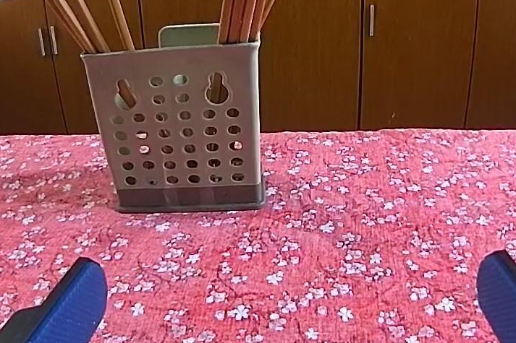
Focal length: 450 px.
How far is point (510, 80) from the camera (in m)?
1.561
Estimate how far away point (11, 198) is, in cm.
37.3
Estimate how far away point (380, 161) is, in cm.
44.3
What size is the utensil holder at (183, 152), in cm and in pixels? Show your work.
Real span ≈ 15.7 cm
Edge pixels: (169, 27), (176, 211)
Span in pixels = √((176 - 169)² + (211 - 27)²) = 184 px
